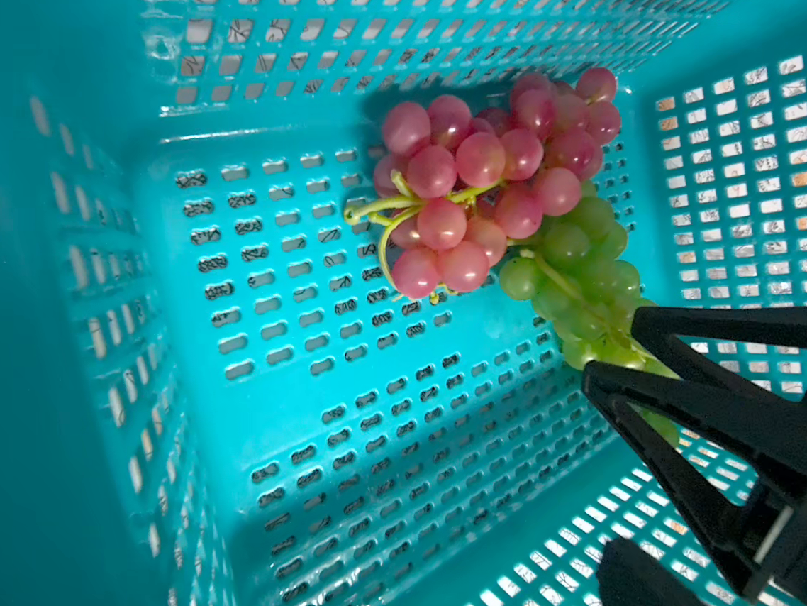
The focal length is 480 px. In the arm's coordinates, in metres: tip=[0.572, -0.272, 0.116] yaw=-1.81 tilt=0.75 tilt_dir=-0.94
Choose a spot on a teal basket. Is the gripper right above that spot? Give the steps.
Teal basket: at (280, 492)
Spot straight below the gripper: (235, 463)
Error right in the picture: about 0.018 m
Error up in the picture: about -0.013 m
Picture right, in the arm's axes = (cos(yaw), sin(yaw)) = (cos(-1.81), sin(-1.81)) = (-0.237, -0.972)
Picture up, in the arm's axes = (-sin(yaw), cos(yaw)) = (0.972, -0.237)
Move = error right * picture right + error up * picture up = 0.018 * (-0.237, -0.972) + (-0.013) * (0.972, -0.237) = (-0.017, -0.014) m
New position = tip + move = (0.572, -0.272) + (-0.017, -0.014) = (0.555, -0.286) m
Length of the move = sqrt((-0.017)^2 + (-0.014)^2) = 0.022 m
Lined up (within 0.02 m)? 0.022 >= 0.02, so no
